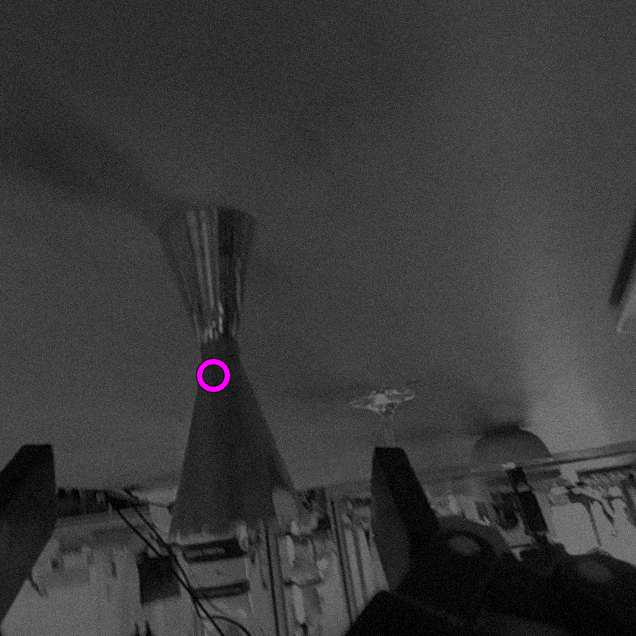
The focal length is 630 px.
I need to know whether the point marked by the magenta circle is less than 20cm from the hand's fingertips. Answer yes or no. yes
